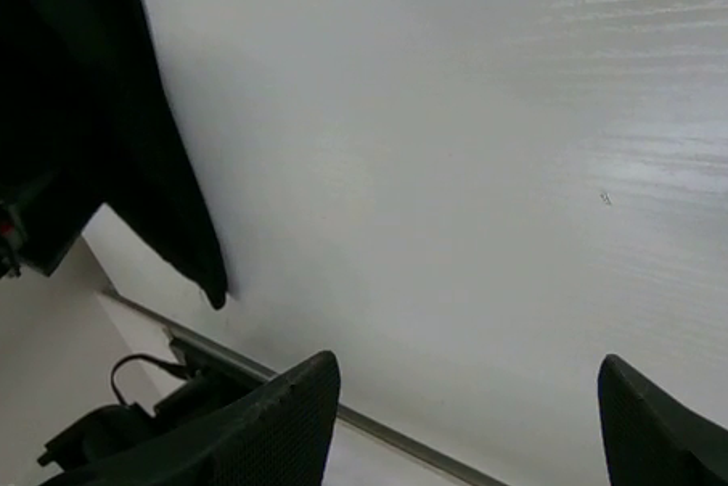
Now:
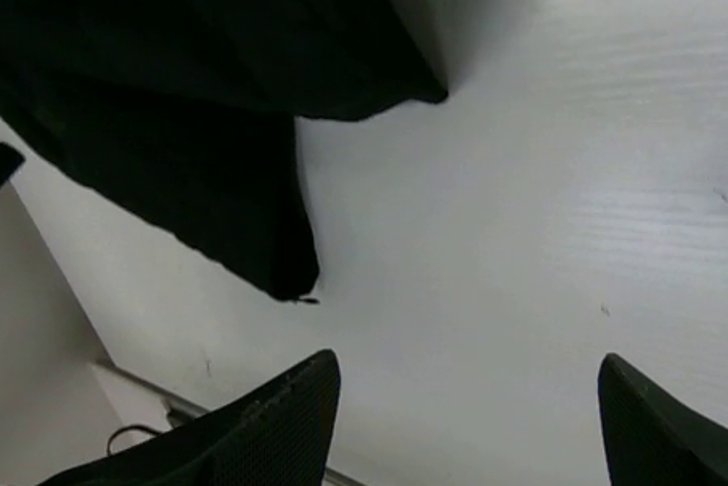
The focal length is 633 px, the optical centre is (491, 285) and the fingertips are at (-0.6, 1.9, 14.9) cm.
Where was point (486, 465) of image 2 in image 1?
[481, 392]
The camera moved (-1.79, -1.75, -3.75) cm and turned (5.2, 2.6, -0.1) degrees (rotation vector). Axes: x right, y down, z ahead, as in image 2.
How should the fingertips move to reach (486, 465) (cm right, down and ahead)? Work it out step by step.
Same point in image 1: (481, 392)
Lens distortion: small
Without the rotation = (481, 392) rotated by (-5.2, -2.6, 0.1) degrees = (451, 452)
Disparity in x = 451 - 486 = -35 px
Pixels from centre = 451 - 491 = -40 px
Depth = (focal length * move right - pixels from centre * move ahead) / disparity = (633 * (-1.79) - (-40) * (-3.75)) / (-35) = (-1133.07 - 150) / (-35) = -1283.07 / (-35) = 36.7 cm
Right of the camera = (x - centre x) * depth / focal length = (486 - 491) * 36.7 / 633 = -0.3 cm
Down from the camera = (y - centre y) * depth / focal length = (465 - 285) * 36.7 / 633 = 10.4 cm
Offset = (right, down, depth) - fingertips = (-0.3, 10.4, 36.7) - (-0.6, 1.9, 14.9) = (0.3, 8.5, 21.8) cm
Is that point where the fingertips would close? no
